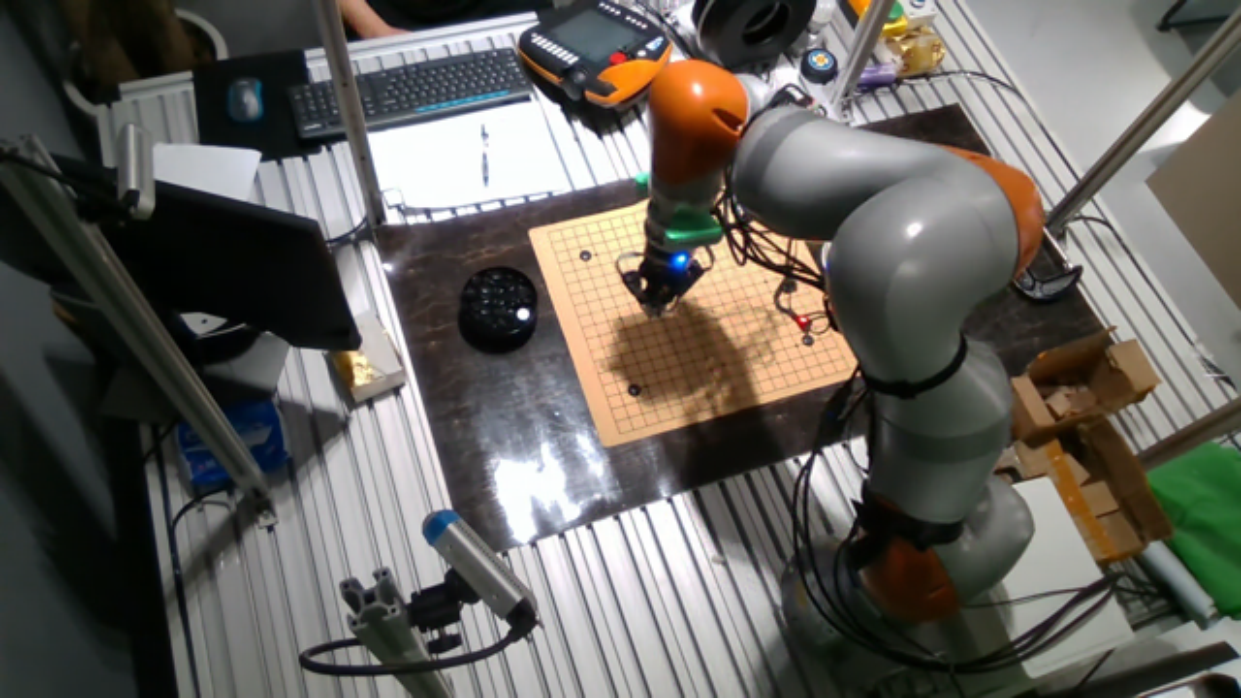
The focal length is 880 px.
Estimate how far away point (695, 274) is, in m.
1.35
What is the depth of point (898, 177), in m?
0.86
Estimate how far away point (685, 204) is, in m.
1.17
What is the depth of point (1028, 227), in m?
0.79
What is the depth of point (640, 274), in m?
1.31
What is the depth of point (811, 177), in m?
0.90
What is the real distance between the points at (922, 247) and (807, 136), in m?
0.21
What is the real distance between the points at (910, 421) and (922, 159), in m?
0.26
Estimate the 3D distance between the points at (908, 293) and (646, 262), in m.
0.58
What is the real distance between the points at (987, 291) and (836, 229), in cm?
18.0
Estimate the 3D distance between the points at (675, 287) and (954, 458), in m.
0.56
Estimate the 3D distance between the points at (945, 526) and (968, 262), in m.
0.30
